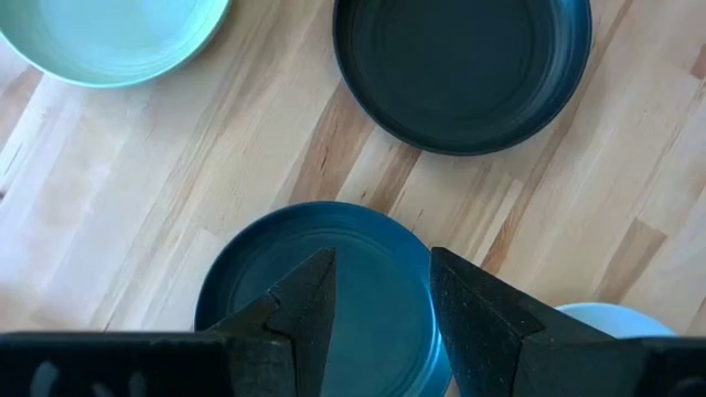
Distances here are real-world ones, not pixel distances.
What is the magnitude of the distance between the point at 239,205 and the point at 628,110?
335 millimetres

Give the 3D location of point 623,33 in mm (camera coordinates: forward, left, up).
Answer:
(296, -225, 141)

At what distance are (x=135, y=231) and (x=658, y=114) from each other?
1.476 feet

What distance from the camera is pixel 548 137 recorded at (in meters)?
0.297

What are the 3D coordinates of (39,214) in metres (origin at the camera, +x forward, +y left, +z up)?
(0.299, 0.268, -0.011)

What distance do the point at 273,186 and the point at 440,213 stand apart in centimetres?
14.1

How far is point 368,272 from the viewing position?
0.287 meters

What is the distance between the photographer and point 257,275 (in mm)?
283

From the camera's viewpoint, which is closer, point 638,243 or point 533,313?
point 533,313

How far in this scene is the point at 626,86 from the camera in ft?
0.971

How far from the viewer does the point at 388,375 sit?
28.5 centimetres

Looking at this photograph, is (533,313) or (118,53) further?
(118,53)

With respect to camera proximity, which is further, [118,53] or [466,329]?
[118,53]

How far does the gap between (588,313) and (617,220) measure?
0.276ft

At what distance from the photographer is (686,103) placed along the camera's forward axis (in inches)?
11.64

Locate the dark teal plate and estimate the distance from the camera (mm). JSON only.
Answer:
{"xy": [373, 301], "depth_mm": 289}

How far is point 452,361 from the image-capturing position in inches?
3.48

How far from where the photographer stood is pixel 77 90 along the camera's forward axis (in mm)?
300
